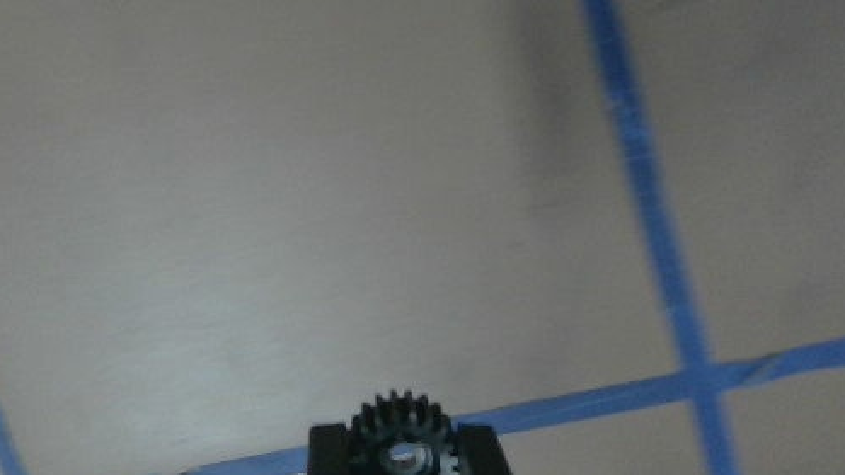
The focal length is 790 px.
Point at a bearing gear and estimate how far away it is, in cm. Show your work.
Location: (404, 463)
Endpoints: (350, 453), (455, 453)
Size in pixels = 455 - 350 = 105 px
Actual size ≈ 1.9 cm
Distance = focal length · actual size / size in pixels = 790 · 1.9 / 105 = 14.3 cm
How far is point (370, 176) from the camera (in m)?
0.258
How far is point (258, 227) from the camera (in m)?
0.266
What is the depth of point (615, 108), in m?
0.244
